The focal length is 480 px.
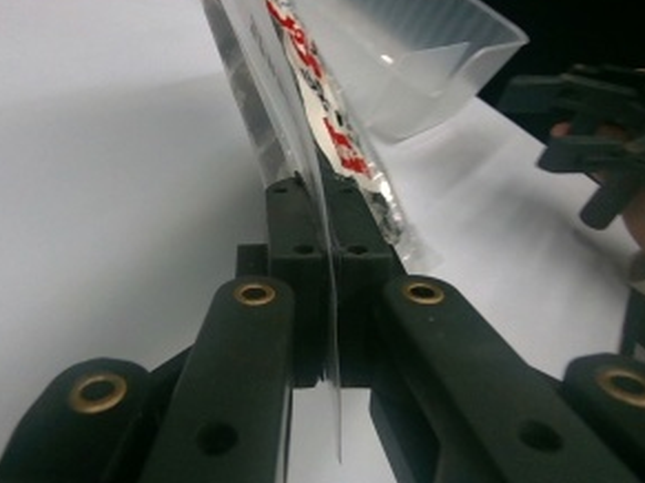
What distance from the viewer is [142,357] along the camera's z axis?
19.2 centimetres

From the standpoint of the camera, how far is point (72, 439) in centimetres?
4.9

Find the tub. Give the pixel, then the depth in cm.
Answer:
(426,56), 38.3 cm

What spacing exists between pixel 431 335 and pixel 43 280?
18.3cm

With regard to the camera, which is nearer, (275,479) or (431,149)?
(275,479)

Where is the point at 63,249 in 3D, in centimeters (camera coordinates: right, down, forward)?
(-11.7, 0.4, 20.7)

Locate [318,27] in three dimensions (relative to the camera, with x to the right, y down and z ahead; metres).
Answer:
(-0.004, -0.171, 0.381)

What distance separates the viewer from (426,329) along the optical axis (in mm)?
70

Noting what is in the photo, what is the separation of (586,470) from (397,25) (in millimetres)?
484

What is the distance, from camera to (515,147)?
509 millimetres

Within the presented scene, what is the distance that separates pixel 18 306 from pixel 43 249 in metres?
0.031

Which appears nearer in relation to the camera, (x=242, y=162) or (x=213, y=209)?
(x=213, y=209)

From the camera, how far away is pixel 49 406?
53mm

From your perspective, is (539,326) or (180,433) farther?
(539,326)

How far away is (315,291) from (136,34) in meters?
0.337

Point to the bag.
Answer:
(311, 76)

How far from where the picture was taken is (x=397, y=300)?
0.251 ft

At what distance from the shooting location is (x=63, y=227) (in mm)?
214

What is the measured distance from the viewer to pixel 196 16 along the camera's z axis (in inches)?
15.78
